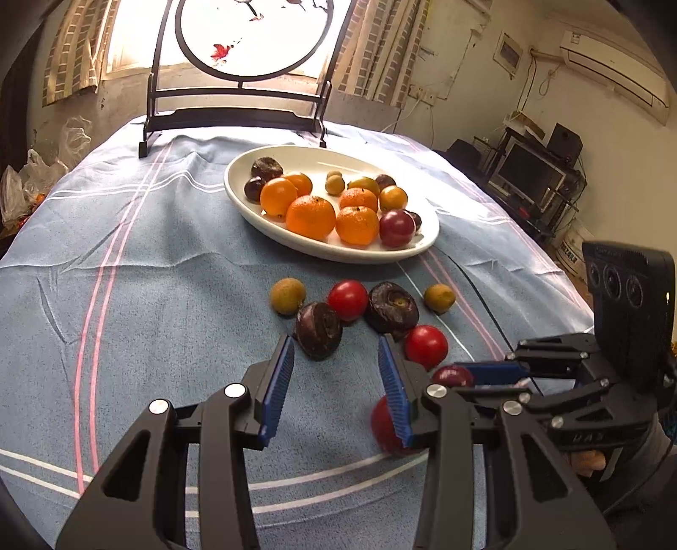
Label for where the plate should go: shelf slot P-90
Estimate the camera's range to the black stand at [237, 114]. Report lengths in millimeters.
407 millimetres
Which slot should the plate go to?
Shelf slot P-90
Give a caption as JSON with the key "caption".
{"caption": "Grippers reaching toward assorted fruit and dark mushroom-like items near a white plate"}
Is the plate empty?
No, there are several round fruits on it.
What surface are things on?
A table with a blue striped cloth
